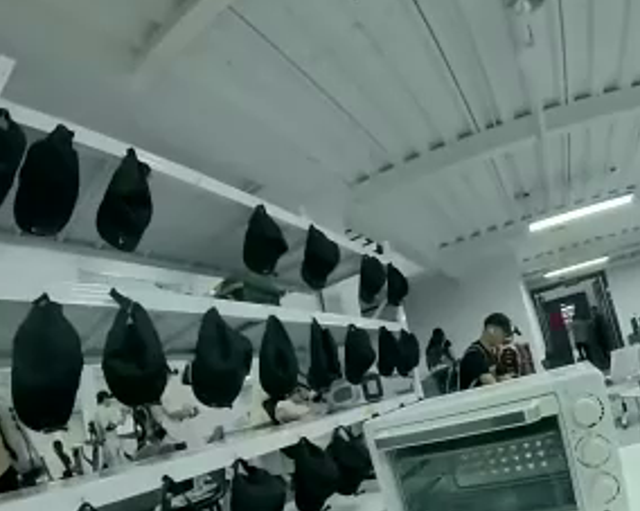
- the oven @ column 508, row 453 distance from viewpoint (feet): 1.3
